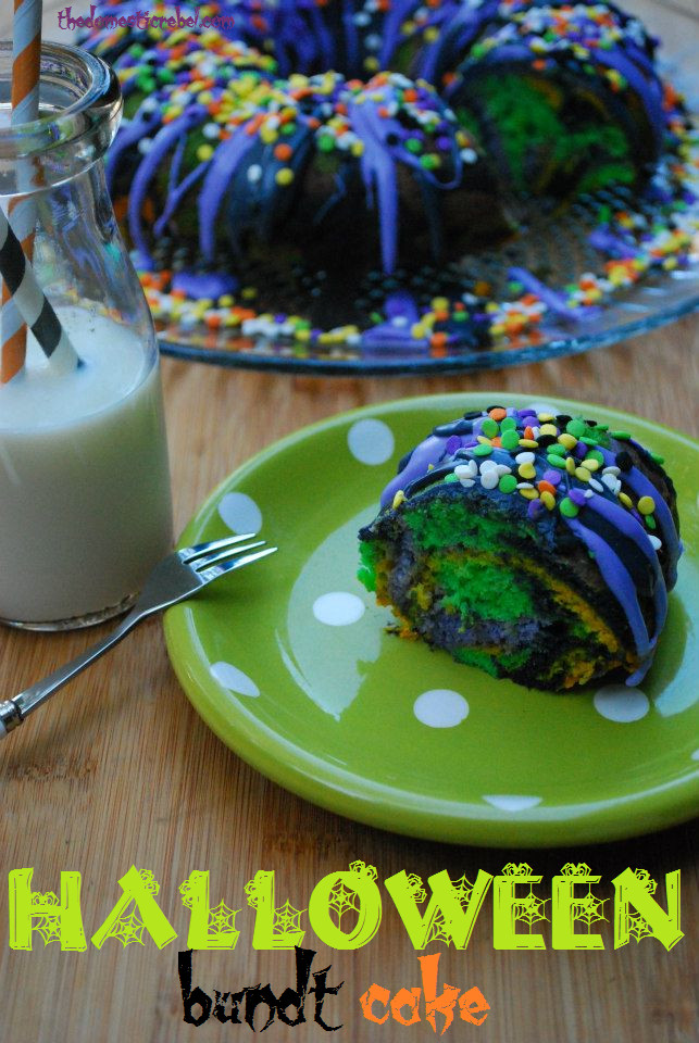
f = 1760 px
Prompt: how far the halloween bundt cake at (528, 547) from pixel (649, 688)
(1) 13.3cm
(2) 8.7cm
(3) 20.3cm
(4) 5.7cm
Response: 4

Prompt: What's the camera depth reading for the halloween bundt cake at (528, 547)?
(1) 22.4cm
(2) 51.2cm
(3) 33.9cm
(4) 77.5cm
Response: 2

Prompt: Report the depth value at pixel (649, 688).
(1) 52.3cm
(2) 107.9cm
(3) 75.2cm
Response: 1

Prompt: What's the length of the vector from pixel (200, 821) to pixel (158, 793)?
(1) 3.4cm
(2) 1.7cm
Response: 2

